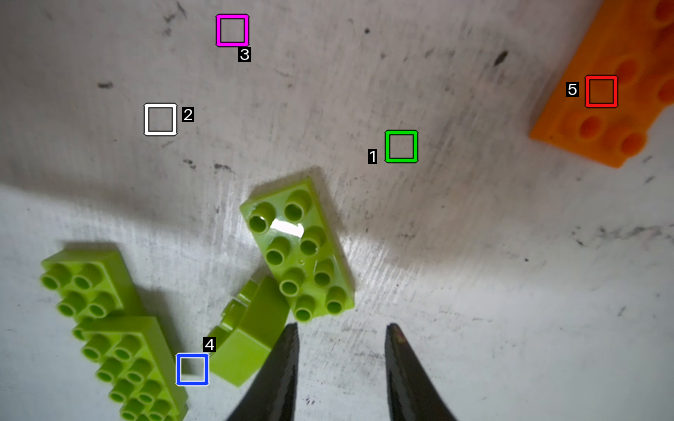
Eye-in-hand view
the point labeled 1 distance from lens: 10.2 cm
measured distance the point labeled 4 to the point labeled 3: 18.0 cm
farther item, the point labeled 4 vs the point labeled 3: The point labeled 4
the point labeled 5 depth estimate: 8.1 cm
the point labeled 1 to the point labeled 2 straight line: 10.2 cm
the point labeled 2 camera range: 9.9 cm
